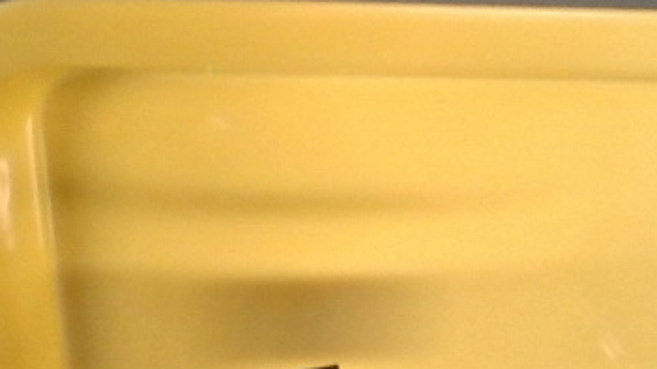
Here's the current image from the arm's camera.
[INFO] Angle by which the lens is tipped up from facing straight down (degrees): 25
